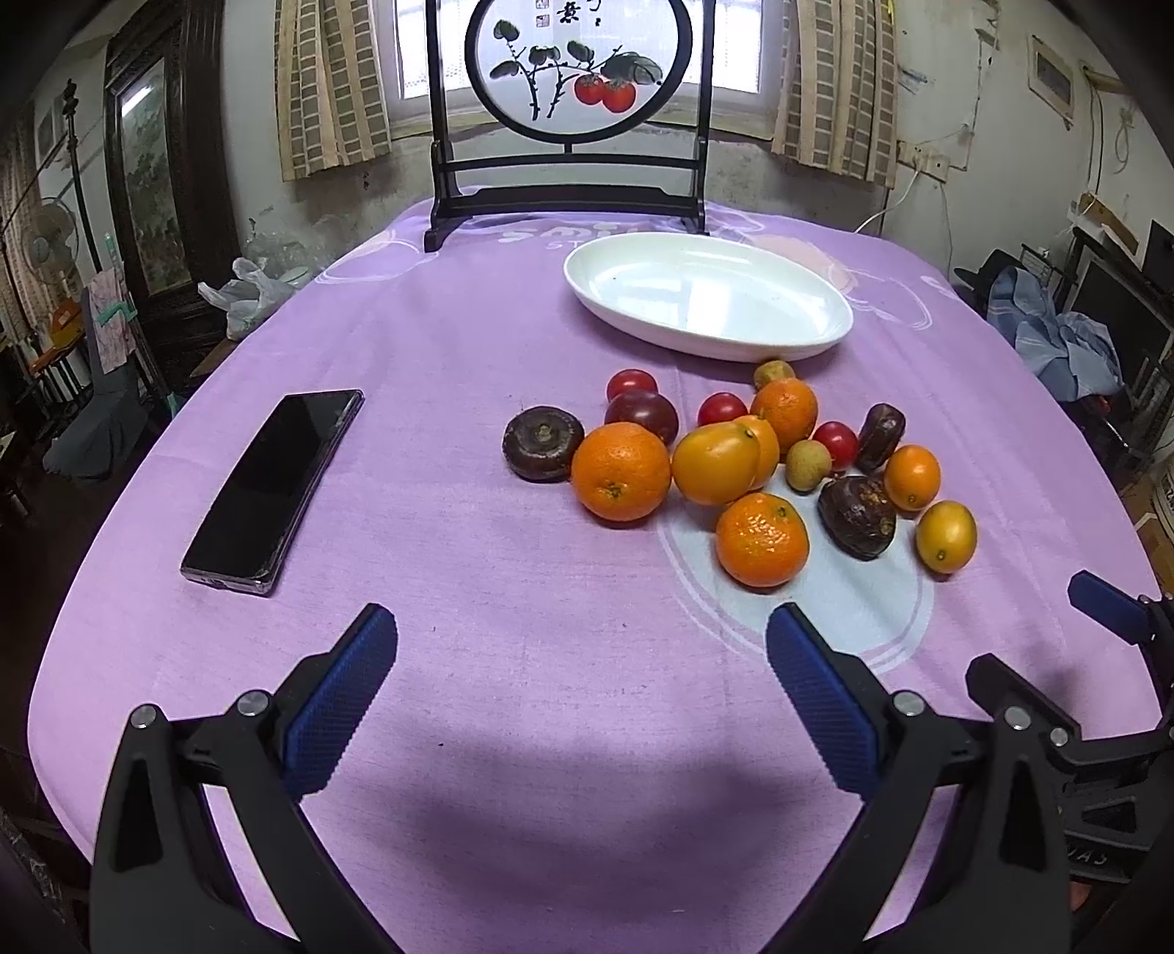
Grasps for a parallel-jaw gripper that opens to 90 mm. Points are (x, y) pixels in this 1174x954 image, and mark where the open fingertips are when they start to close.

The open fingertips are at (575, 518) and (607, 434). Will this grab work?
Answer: No

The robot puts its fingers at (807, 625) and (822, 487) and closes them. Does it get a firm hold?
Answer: No

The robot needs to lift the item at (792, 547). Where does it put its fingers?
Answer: [[664, 436], [733, 587]]

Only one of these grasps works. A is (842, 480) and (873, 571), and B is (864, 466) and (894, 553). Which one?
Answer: A

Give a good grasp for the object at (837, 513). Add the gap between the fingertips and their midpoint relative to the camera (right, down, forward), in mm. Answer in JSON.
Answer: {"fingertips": [[803, 500], [897, 551]], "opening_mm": 61, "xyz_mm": [141, 22, 203]}

